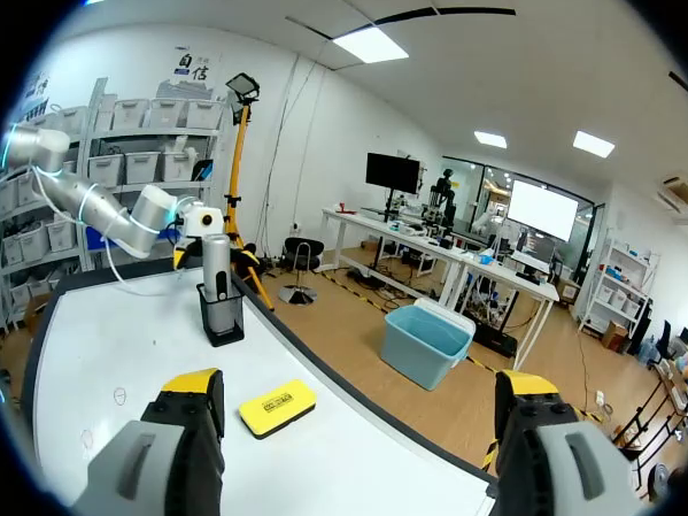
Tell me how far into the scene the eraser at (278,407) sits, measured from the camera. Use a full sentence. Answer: The eraser at (278,407) sits 0.9 feet from the camera.
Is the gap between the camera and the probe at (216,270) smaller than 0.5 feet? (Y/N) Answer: N.
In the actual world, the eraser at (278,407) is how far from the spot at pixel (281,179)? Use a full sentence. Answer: distance from the eraser at (278,407) to the spot at pixel (281,179) is roughly 9.0 feet
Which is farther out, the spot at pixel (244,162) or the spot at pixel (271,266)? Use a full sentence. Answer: Checking the spot at pixel (244,162) against the spot at pixel (271,266), the farther from the camera turns out to be the spot at pixel (271,266).
